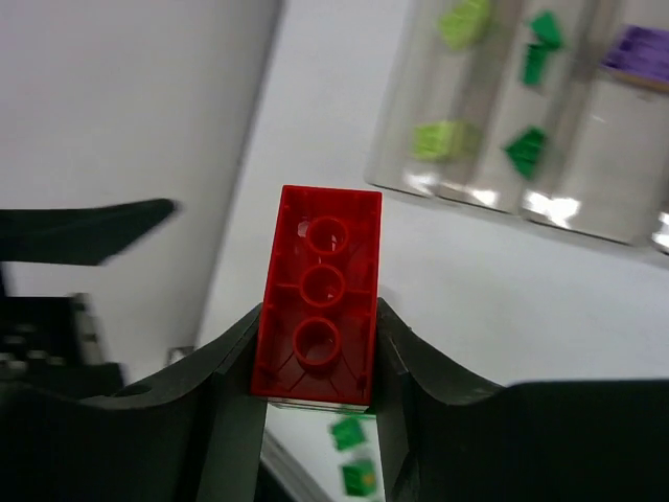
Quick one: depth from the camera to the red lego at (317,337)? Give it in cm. 11.8 cm
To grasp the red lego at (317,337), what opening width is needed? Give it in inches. 1.3 in
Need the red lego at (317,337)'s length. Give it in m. 0.065 m
